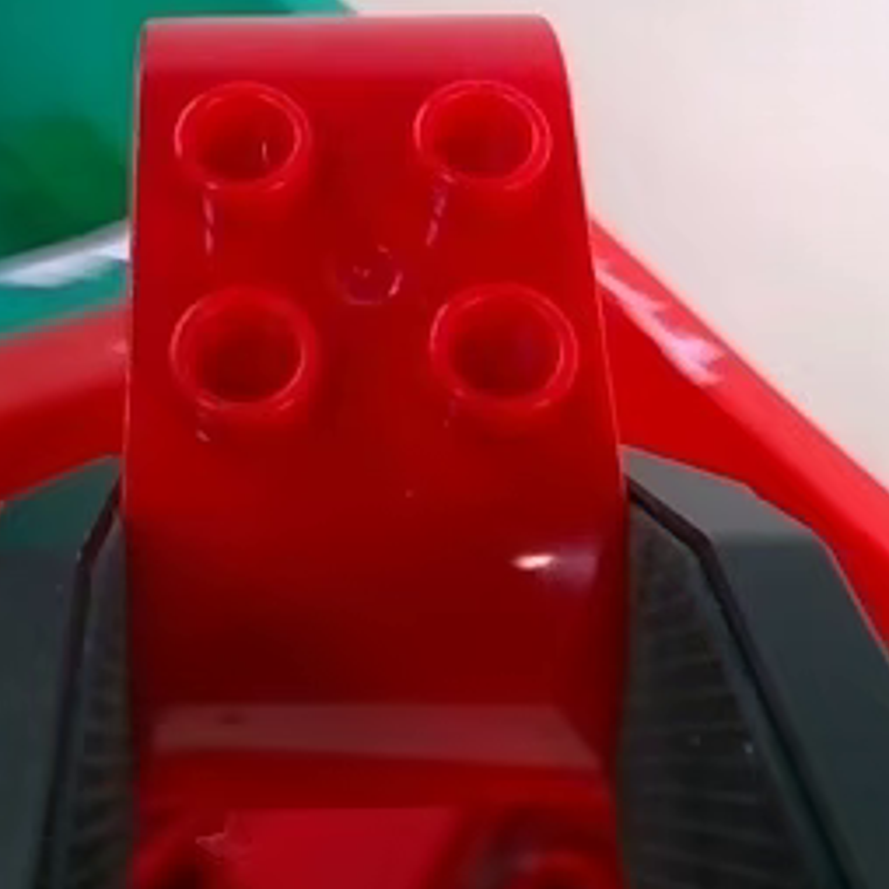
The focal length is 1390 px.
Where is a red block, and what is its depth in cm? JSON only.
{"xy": [372, 509], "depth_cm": 8.3}
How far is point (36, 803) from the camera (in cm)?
6.1
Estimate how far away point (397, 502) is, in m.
0.083
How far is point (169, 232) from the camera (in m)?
0.091
